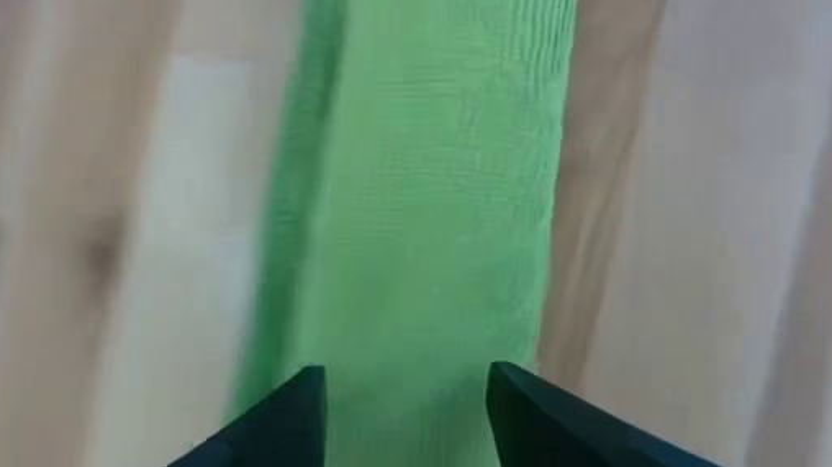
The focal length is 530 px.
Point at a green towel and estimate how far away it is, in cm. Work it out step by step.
Location: (406, 238)
Edges: (264, 240), (543, 286)
Apparent span = √((543 − 264)² + (286 − 240)²) = 283 px
True span ≈ 7.6 cm
Distance = focal length × true span ÷ apparent span = 530 × 7.6 ÷ 283 = 14.2 cm
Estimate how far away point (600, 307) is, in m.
0.138
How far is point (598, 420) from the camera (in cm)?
7.8
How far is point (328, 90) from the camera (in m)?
0.144
